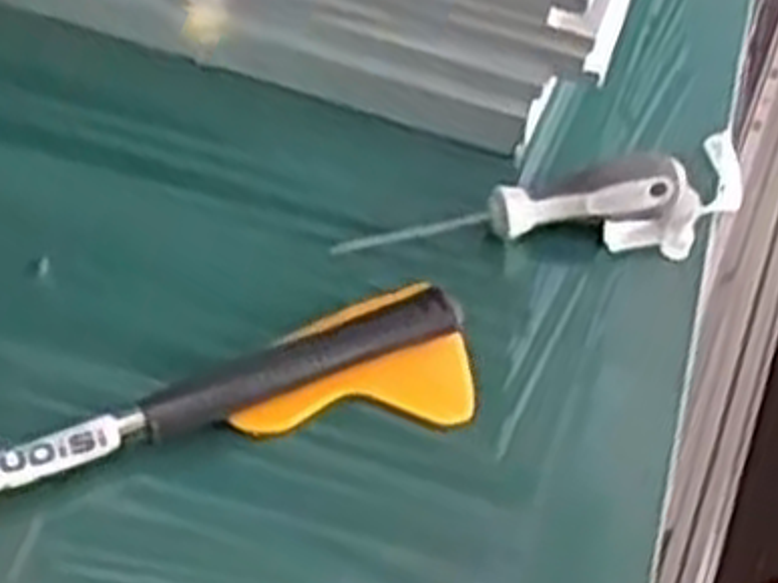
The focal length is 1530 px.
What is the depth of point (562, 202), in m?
0.65
